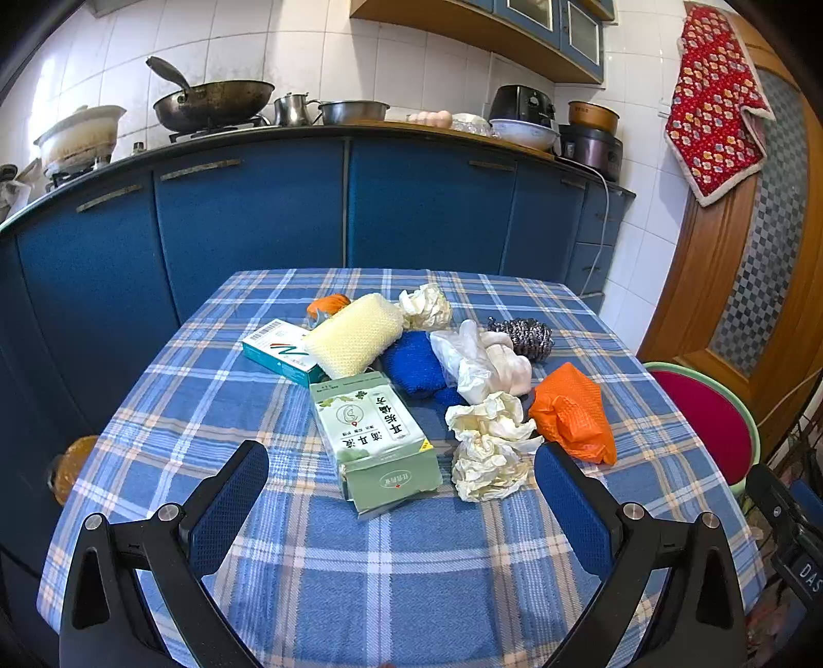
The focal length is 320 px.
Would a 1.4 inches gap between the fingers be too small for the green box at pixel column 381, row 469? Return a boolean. true
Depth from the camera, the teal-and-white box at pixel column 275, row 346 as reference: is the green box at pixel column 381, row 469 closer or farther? closer
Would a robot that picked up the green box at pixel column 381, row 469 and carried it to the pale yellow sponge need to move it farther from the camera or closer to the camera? farther
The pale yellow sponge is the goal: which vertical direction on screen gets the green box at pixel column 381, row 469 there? up
